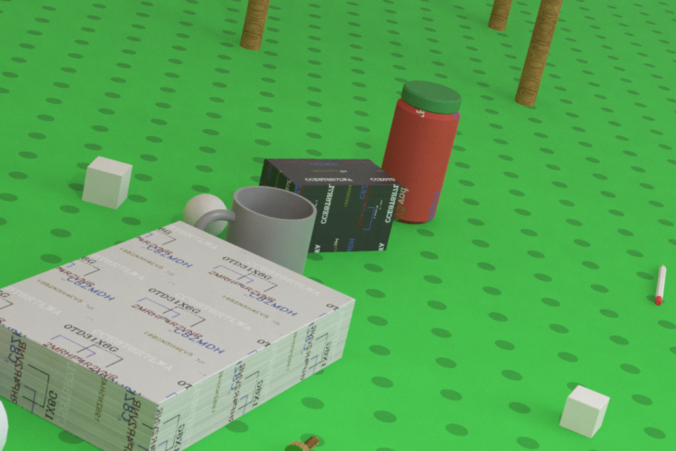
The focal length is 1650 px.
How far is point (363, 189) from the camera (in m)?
1.604
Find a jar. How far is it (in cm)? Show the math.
Position in the image: (421, 147)
Edge pixels: (400, 222), (435, 83)
Size in pixels = √((435 - 400)² + (222 - 83)²) = 143 px
Actual size ≈ 14.9 cm
Distance = focal length × actual size / size in pixels = 1650 × 14.9 / 143 = 171.9 cm
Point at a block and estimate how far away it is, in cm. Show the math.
Position in the image: (584, 411)
Edge pixels: (576, 432), (592, 390)
Size in pixels = √((592 - 576)² + (432 - 390)²) = 45 px
Actual size ≈ 3.8 cm
Distance = focal length × actual size / size in pixels = 1650 × 3.8 / 45 = 139.3 cm
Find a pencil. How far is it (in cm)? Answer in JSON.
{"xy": [660, 285], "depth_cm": 170.7}
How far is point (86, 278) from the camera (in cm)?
131.3
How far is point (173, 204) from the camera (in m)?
1.646
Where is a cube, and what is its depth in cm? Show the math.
Position in the image: (107, 182)
Edge pixels: (100, 205), (112, 160)
Size in pixels = √((112 - 100)² + (205 - 160)²) = 47 px
Actual size ≈ 4.6 cm
Distance = focal length × actual size / size in pixels = 1650 × 4.6 / 47 = 161.5 cm
